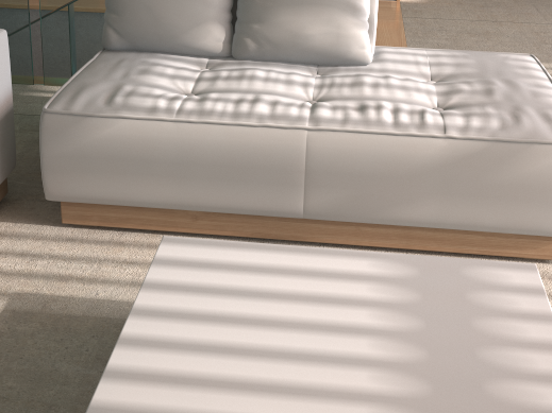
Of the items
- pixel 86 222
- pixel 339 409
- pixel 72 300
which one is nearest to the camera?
pixel 339 409

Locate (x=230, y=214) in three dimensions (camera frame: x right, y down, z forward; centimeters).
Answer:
(-14, 2, 282)

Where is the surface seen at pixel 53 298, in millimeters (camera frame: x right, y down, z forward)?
(-596, 246, 2523)

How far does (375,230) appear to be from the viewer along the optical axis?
2.80 m

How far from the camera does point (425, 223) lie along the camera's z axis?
2.74 m

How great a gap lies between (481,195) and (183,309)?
1.04 metres

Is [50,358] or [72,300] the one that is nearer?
[50,358]

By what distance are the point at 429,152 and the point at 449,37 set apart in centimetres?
262

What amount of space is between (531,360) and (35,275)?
4.54 feet

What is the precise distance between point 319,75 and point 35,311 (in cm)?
128

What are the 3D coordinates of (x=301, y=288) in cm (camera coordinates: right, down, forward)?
(6, 18, 213)

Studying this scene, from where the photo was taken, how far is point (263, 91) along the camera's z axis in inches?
115

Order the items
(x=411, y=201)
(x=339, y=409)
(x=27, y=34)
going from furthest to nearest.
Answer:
(x=27, y=34)
(x=411, y=201)
(x=339, y=409)

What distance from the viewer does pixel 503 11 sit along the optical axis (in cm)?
570

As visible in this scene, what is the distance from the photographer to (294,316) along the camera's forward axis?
202cm

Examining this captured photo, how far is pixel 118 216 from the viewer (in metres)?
2.86

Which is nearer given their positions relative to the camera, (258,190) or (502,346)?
(502,346)

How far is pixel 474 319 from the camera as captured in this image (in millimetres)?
2044

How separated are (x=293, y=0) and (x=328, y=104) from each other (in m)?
0.52

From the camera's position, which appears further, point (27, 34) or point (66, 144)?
point (27, 34)

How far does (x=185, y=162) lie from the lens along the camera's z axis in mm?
2718

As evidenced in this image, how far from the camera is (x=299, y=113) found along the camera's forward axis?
273 cm

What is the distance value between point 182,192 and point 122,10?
82 cm
